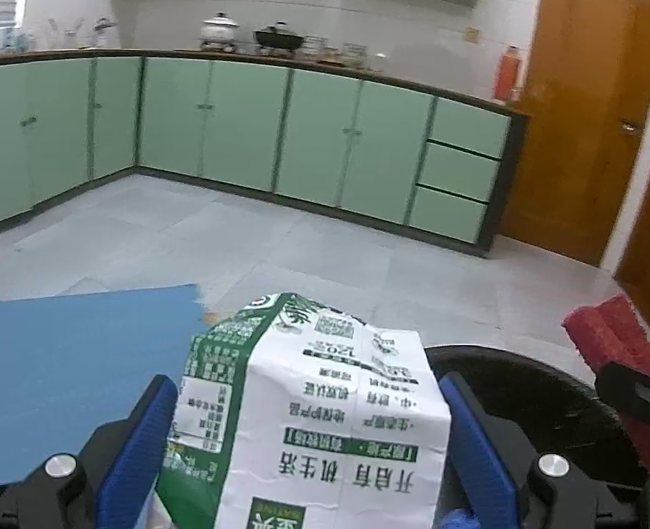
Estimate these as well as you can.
How far from the camera would you say the grey tiled floor at [305, 250] is? Roughly is fine.
About 1.8 m

Tell me how far it is between pixel [189, 486] and pixel [588, 298]. Roughly is fine.
About 2.3 m

If you stretched a string from pixel [156, 94] straight to pixel [531, 253], how long would it be? Roughly is fine.
About 2.4 m

Where in the image can you see a crumpled green-and-white milk carton?
[305, 457]

What's the distance from my viewpoint to the black trash bin at [534, 375]? Roughly is fine.
About 0.4 m

